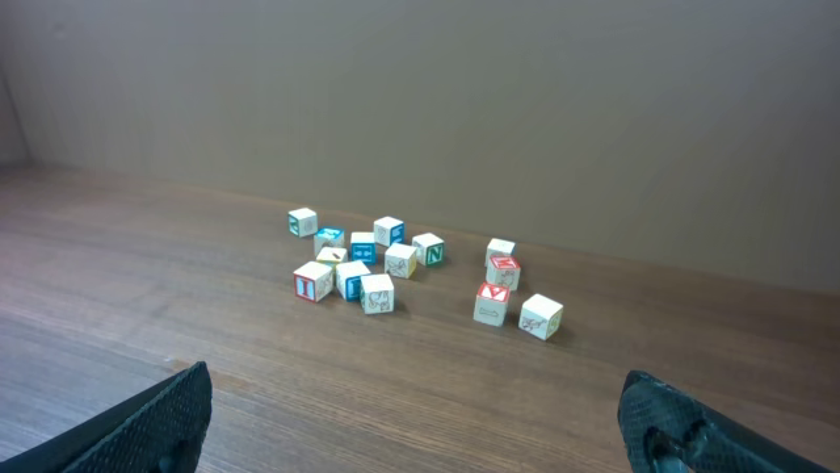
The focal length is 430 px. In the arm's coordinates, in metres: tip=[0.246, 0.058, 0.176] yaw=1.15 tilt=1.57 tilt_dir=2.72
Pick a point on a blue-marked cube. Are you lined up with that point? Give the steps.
Blue-marked cube: at (351, 270)
Going straight down, the gripper lands: below the image
Gap right in the image ≈ -0.062 m
Gap up in the image ≈ 0.336 m
Image right, in the arm's axes = (cos(yaw), sin(yaw)) = (cos(1.15), sin(1.15)) = (0.408, 0.913)
Image up, in the arm's axes = (-sin(yaw), cos(yaw)) = (-0.913, 0.408)
Move = gap right × image right + gap up × image up = -0.062 × (0.408, 0.913) + 0.336 × (-0.913, 0.408) = (-0.332, 0.080) m
New position = tip + move = (0.246, 0.058) + (-0.332, 0.080) = (-0.086, 0.138) m
Distance to move = √((-0.332)² + 0.080²) = 0.342 m
Lined up (within 0.02 m)? 0.342 ≥ 0.02, so no
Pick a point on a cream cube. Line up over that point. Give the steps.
Cream cube: at (541, 314)
Going straight down, the gripper lands: below the image
Gap right in the image ≈ 0.132 m
Gap up in the image ≈ 0.273 m
Image right, in the arm's axes = (cos(yaw), sin(yaw)) = (cos(1.15), sin(1.15)) = (0.408, 0.913)
Image up, in the arm's axes = (-sin(yaw), cos(yaw)) = (-0.913, 0.408)
Move = gap right × image right + gap up × image up = 0.132 × (0.408, 0.913) + 0.273 × (-0.913, 0.408) = (-0.195, 0.232) m
New position = tip + move = (0.246, 0.058) + (-0.195, 0.232) = (0.051, 0.290) m
Distance to move = √((-0.195)² + 0.232²) = 0.303 m
Lined up already (within 0.02 m)? 0.303 ≥ 0.02, so no
